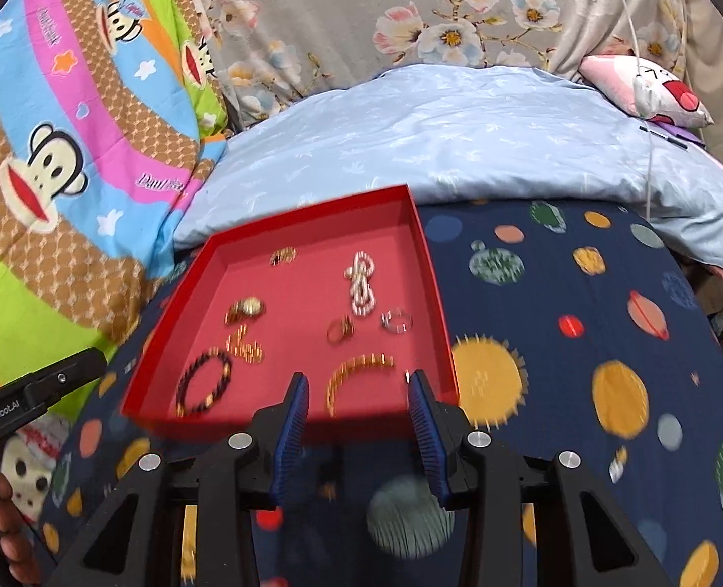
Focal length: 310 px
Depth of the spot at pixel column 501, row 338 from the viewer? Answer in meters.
Approximately 0.205 meters.
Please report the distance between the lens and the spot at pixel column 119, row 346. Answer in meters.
The spot at pixel column 119, row 346 sits about 0.325 meters away.
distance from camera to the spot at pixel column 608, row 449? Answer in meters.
Looks like 0.126 meters.
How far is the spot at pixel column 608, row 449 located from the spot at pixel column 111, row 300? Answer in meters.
Estimated: 0.554 meters.
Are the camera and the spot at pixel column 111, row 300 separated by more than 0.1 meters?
Yes
